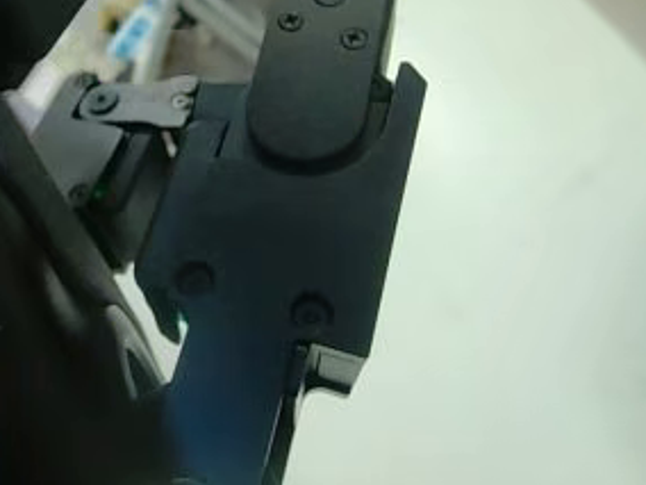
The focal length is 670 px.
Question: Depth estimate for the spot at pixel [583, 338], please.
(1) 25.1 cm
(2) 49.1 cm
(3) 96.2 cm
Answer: 1

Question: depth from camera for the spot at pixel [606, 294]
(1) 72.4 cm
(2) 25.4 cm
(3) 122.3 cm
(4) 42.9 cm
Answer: 2

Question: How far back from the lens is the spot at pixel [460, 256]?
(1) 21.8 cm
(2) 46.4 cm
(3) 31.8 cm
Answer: 3

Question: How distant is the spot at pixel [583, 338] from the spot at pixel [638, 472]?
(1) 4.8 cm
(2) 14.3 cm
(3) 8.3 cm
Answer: 1

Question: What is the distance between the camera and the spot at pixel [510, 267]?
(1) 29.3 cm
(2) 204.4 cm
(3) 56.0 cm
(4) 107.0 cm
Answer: 1

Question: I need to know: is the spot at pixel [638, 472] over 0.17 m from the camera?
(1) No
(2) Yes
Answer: 2

